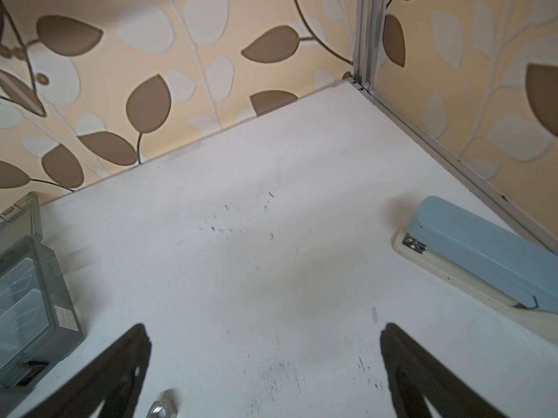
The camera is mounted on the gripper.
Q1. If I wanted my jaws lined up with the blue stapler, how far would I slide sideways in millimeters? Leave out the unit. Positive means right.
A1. 189

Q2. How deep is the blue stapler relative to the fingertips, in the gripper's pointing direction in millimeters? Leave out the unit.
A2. 86

